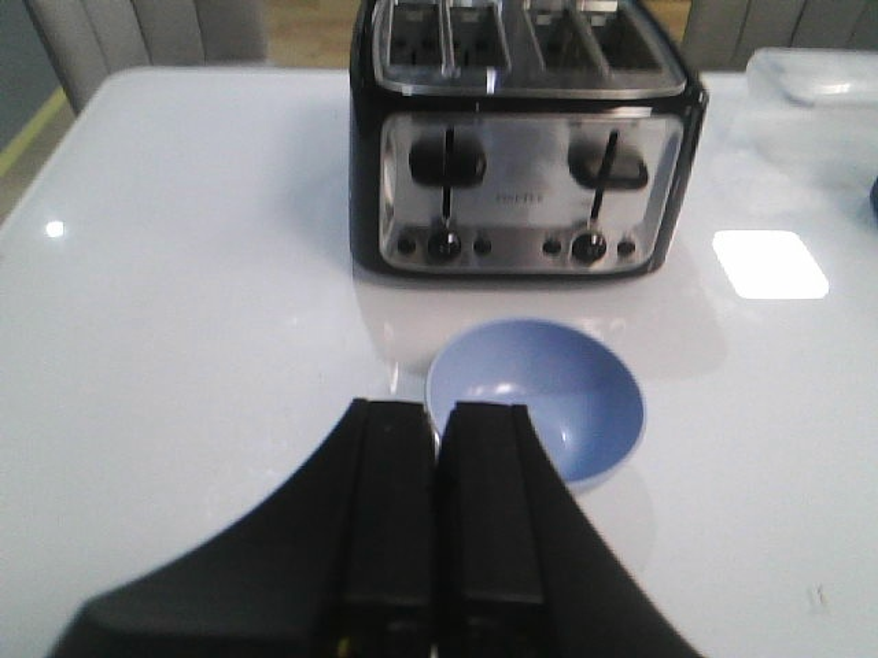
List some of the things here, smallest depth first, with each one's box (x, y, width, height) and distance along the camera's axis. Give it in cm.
- blue bowl: [427, 319, 218, 170], 45.4 cm
- black silver toaster: [350, 0, 357, 277], 46.6 cm
- clear plastic container: [744, 48, 134, 149], 66.3 cm

